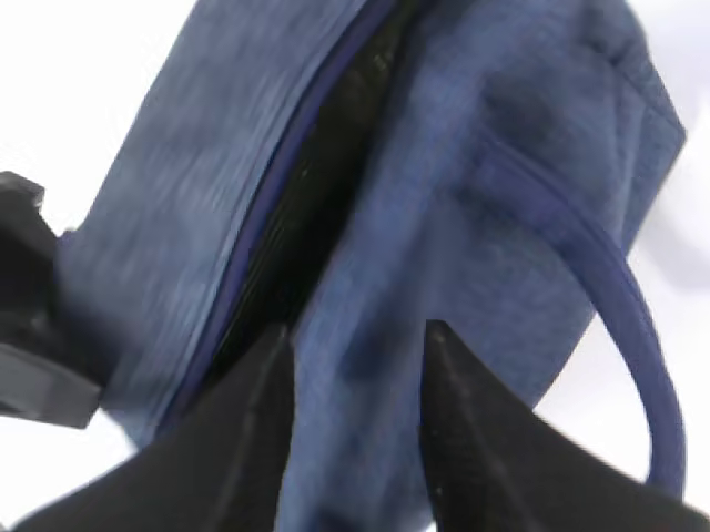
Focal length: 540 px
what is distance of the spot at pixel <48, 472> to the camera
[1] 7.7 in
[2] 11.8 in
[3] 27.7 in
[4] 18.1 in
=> [4]
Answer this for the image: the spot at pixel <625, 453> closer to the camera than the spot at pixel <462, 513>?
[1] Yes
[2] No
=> [2]
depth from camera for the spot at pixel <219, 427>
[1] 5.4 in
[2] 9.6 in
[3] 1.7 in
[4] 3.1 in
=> [4]
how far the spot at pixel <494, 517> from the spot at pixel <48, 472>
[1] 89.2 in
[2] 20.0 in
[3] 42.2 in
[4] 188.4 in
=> [2]
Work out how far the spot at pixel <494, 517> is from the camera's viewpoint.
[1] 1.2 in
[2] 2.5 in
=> [2]
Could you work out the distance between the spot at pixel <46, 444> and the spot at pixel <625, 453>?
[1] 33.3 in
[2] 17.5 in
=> [2]
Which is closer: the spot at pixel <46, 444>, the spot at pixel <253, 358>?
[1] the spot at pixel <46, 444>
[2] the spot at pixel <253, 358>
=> [2]
